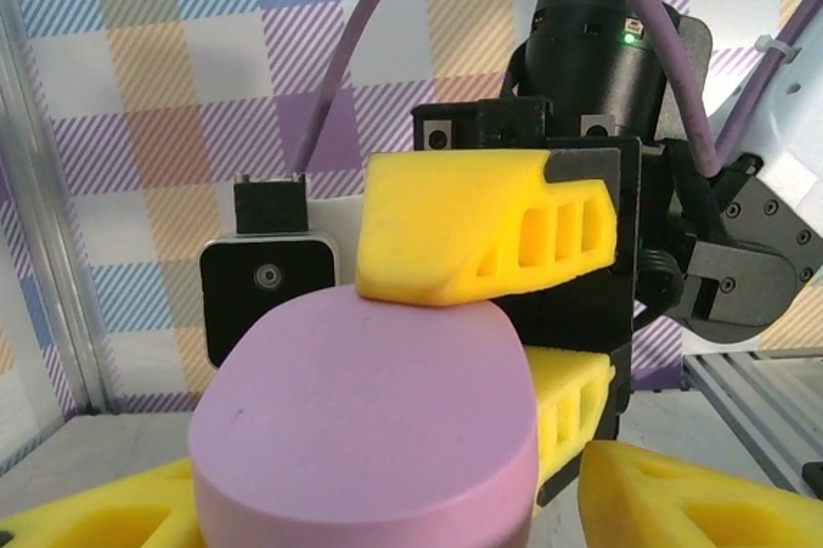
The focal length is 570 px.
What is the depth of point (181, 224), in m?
0.66
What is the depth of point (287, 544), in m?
0.05
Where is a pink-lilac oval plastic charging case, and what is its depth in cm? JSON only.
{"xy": [362, 435], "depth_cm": 5.8}
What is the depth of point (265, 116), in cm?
62.6
